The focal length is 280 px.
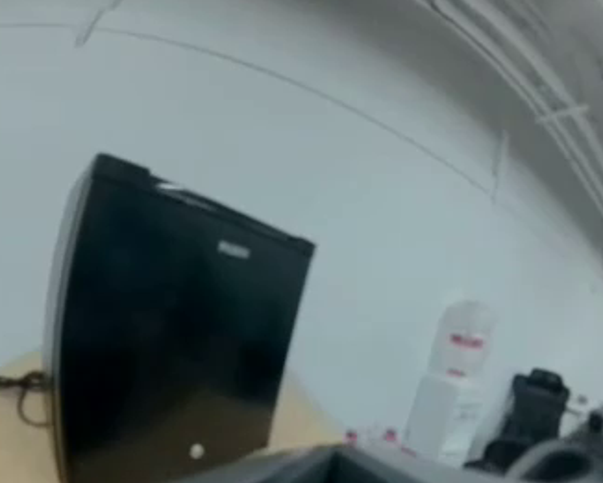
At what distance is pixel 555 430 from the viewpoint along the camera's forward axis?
132.0 centimetres

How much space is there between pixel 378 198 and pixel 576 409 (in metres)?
2.387

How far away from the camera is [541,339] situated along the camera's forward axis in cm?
193.4

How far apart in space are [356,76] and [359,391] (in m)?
1.748

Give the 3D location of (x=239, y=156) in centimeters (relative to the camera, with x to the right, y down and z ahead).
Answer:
(-27.6, -38.4, 126.4)

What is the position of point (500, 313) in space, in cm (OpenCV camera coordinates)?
(149.4, 48.3, 174.0)

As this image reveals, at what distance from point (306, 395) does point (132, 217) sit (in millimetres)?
866

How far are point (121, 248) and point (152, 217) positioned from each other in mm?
52

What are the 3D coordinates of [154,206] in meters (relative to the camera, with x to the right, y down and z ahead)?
(-0.176, -0.047, 0.326)

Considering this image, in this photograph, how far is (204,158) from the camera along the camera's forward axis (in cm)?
121.4

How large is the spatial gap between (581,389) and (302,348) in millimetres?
4172

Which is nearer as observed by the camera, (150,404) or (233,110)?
(150,404)

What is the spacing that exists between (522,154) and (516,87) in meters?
0.747

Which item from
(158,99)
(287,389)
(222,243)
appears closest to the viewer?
(222,243)

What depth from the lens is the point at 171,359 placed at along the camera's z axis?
341 mm

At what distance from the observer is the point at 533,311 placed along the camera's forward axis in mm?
1906

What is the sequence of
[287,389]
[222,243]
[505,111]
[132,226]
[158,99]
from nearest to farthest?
1. [132,226]
2. [222,243]
3. [287,389]
4. [158,99]
5. [505,111]

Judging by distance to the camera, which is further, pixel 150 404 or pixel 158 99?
pixel 158 99

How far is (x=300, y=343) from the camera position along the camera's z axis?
1242 mm

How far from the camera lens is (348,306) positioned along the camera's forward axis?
134.7 cm

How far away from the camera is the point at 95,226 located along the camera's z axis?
28.0cm

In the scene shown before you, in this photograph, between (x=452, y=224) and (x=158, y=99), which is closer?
(x=158, y=99)

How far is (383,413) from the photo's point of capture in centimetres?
134.3
